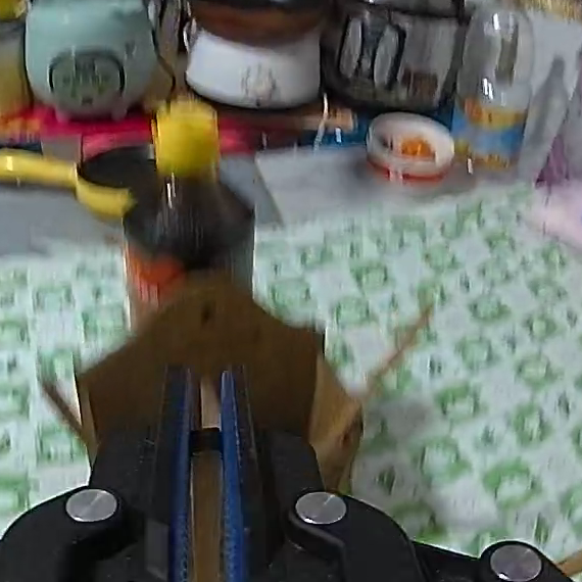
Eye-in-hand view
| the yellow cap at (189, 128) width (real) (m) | 0.033 |
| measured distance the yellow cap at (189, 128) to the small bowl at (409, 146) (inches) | 22.2 |
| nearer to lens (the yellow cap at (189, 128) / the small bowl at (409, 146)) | yellow cap |
